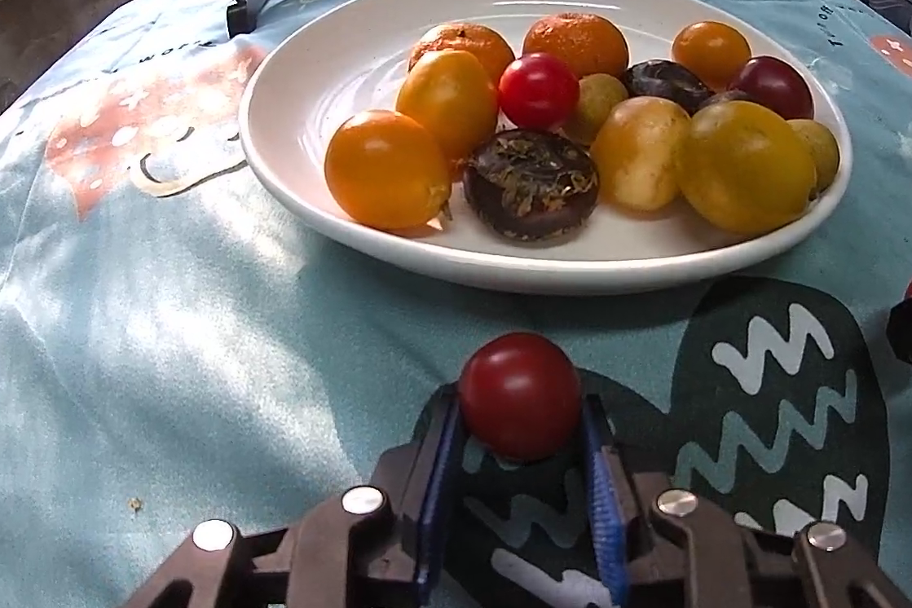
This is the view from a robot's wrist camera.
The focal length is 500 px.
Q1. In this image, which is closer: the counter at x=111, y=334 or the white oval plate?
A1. the counter

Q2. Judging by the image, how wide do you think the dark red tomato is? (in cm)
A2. 2.8 cm

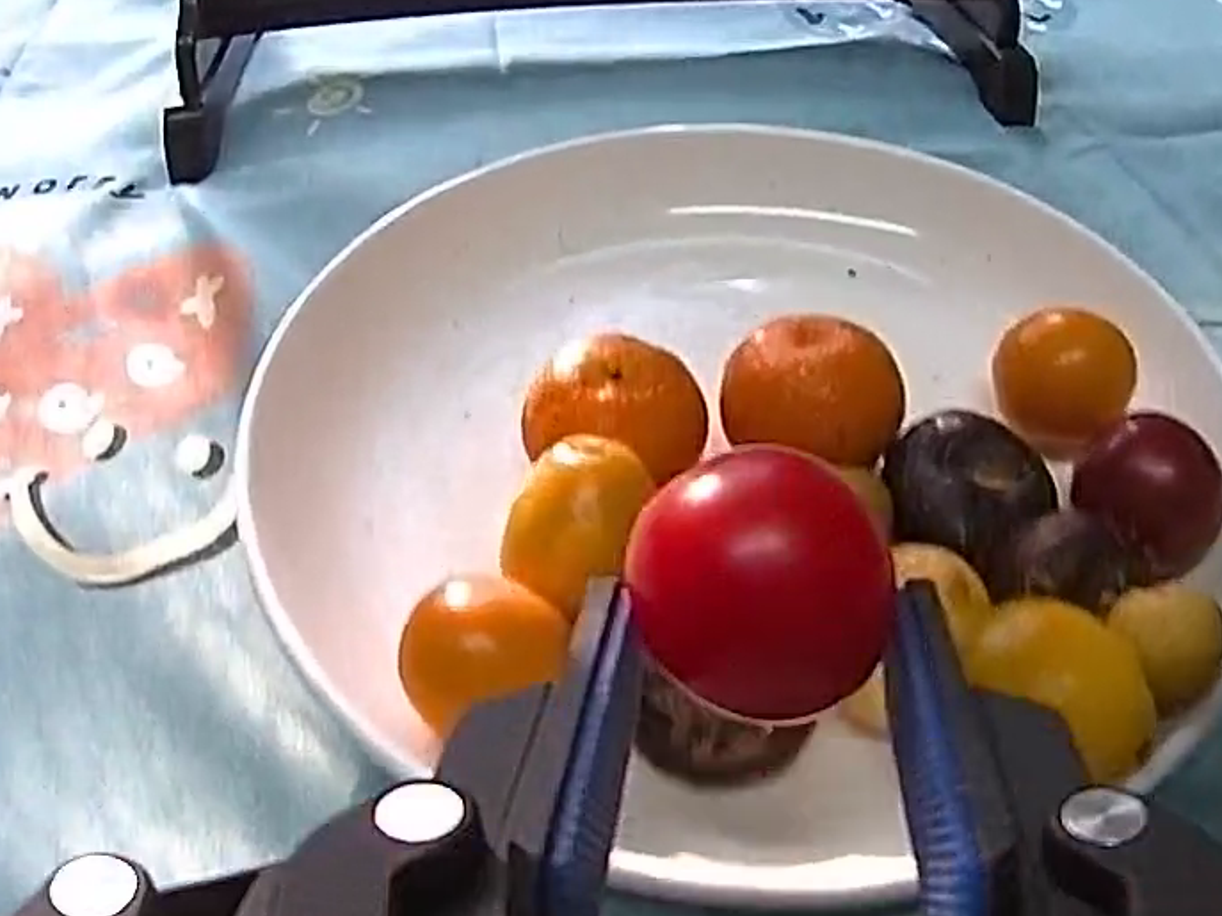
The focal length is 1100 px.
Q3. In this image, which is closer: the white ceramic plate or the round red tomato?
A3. the round red tomato

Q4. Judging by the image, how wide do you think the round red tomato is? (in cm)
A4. 2.7 cm

